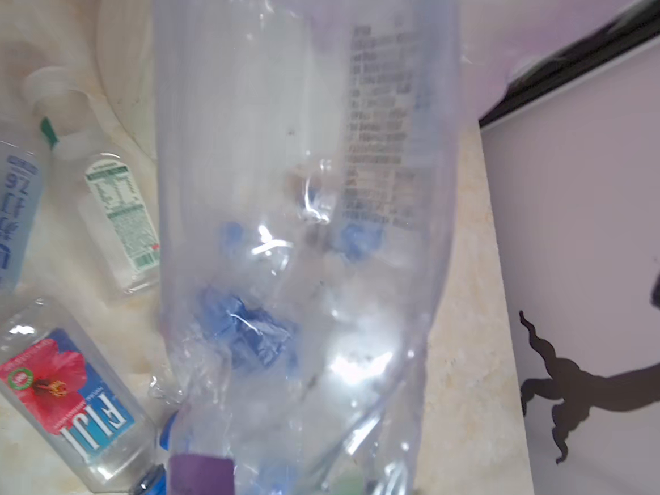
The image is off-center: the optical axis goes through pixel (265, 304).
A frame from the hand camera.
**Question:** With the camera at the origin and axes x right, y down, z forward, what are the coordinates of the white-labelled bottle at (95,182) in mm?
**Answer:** (-122, -70, 259)

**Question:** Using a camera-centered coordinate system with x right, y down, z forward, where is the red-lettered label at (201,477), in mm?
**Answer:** (-9, 23, 50)

